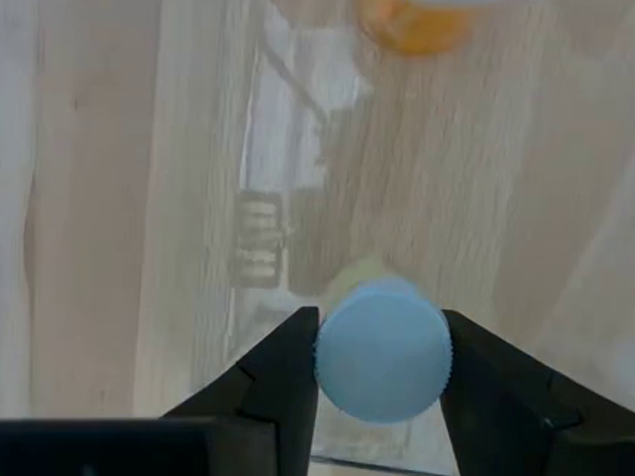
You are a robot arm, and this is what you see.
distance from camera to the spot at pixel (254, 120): 14.4 centimetres
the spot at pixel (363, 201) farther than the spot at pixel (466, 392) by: 6.4 centimetres
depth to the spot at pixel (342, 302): 9.1 centimetres
